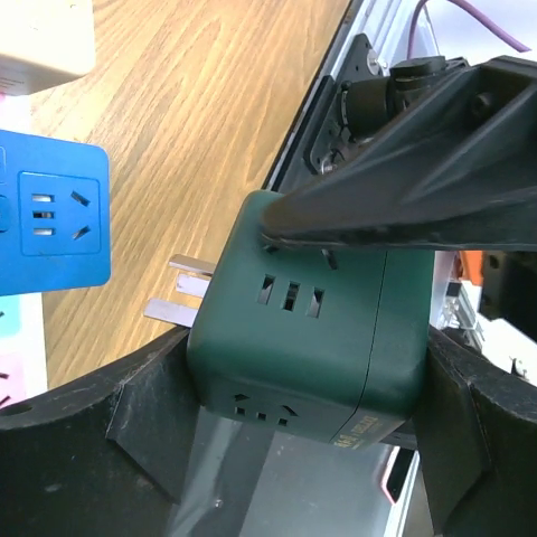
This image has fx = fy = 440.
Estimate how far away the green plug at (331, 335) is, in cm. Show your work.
Real size ≈ 5.6 cm
Edges: (208, 289), (423, 369)
Size in the image = sqrt((423 - 208)^2 + (369 - 289)^2) = 229 px
Depth = focal length * real size / size in the image = 440 * 5.6 / 229 = 10.8 cm
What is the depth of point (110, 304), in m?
0.283
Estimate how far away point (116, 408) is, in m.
0.081
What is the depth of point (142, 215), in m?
0.298
